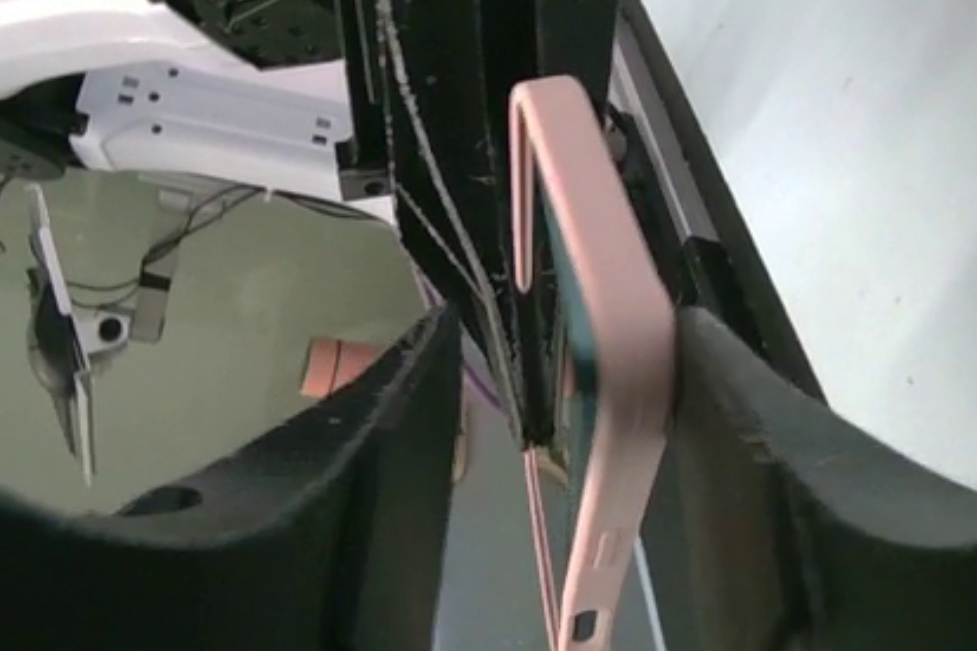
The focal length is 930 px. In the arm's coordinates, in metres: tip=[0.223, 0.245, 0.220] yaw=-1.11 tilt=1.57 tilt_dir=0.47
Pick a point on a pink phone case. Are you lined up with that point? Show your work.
Pink phone case: at (559, 150)
Spot straight below the gripper: (571, 320)
Gap right in the picture ~ 0.010 m
Gap up in the picture ~ 0.025 m
Picture right, in the arm's axes = (cos(yaw), sin(yaw)) = (cos(-1.11), sin(-1.11)) = (0.445, -0.896)
Picture up, in the arm's axes = (-sin(yaw), cos(yaw)) = (0.896, 0.445)
Move = gap right * picture right + gap up * picture up = 0.010 * (0.445, -0.896) + 0.025 * (0.896, 0.445) = (0.027, 0.002) m
New position = tip + move = (0.223, 0.245) + (0.027, 0.002) = (0.250, 0.247) m
Distance to move = sqrt(0.027**2 + 0.002**2) = 0.027 m
Lined up (within 0.02 m)? 0.027 >= 0.02, so no
